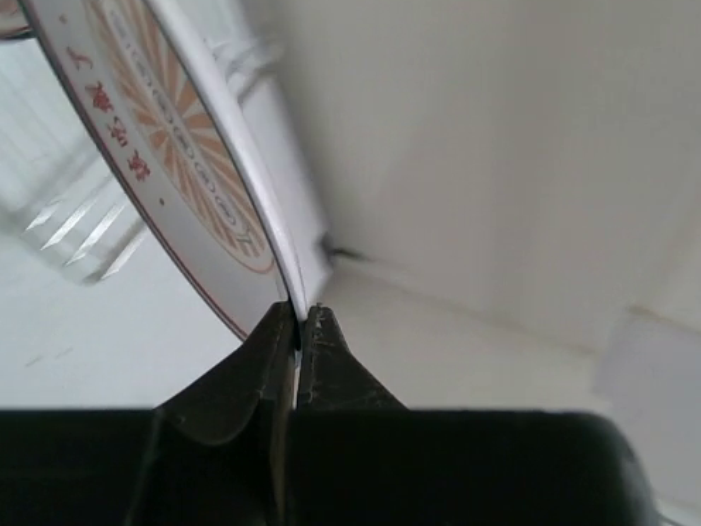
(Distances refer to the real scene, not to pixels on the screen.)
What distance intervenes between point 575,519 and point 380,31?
67.2 centimetres

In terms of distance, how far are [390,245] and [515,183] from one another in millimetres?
342

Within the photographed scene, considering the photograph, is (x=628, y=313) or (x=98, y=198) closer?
(x=98, y=198)

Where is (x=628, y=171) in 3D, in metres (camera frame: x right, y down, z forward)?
(0.316, -0.104, 0.643)

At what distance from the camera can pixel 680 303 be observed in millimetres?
799

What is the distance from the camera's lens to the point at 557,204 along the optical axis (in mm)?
744

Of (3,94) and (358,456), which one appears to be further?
(3,94)

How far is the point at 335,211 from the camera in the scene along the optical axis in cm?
104.3

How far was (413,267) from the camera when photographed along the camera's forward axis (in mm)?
1082

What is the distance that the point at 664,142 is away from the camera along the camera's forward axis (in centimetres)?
58.7

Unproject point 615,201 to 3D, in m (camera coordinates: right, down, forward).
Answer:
(0.324, -0.076, 0.692)

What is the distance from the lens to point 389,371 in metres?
1.077

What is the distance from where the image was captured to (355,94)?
74.9cm

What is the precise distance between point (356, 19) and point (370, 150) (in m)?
0.231

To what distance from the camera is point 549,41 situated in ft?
1.813

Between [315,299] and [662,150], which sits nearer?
[662,150]
